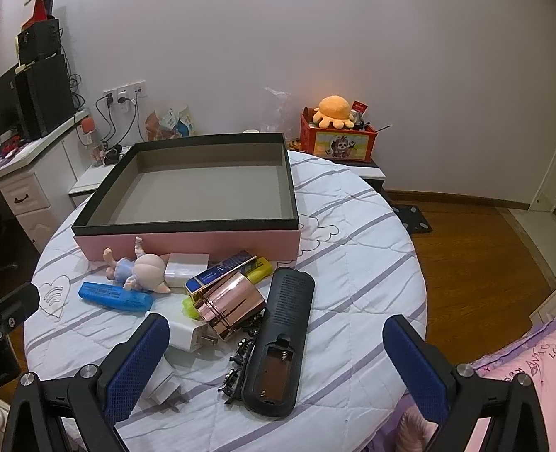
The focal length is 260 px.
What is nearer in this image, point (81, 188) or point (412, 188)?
point (81, 188)

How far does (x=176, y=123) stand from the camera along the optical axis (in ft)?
3.602

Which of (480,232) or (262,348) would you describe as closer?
(262,348)

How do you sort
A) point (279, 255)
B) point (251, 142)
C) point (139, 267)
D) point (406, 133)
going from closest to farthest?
1. point (139, 267)
2. point (279, 255)
3. point (251, 142)
4. point (406, 133)

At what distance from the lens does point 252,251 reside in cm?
28.3

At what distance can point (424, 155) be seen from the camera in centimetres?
141.0

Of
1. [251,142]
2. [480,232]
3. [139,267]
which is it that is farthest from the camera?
[480,232]

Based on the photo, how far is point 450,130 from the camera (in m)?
1.286

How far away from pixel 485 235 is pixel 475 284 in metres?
0.578

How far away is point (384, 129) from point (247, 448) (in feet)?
4.908

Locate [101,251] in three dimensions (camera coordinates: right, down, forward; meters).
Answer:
(-0.227, 0.029, 0.271)

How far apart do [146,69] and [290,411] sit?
4.507 ft

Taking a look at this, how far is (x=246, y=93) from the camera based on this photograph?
1.116m

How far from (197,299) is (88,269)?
181 millimetres

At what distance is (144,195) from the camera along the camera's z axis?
0.382 metres

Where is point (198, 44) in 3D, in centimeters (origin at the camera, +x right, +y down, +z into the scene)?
(-35.9, -84.5, 92.4)

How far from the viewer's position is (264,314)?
9.03 inches

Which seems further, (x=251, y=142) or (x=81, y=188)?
(x=81, y=188)

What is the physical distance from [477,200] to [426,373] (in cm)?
231.7

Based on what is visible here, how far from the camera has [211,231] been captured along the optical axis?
0.262 metres

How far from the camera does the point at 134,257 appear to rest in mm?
280

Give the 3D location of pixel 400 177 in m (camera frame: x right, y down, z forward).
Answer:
(0.794, -0.328, 1.516)

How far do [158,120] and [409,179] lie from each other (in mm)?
1535
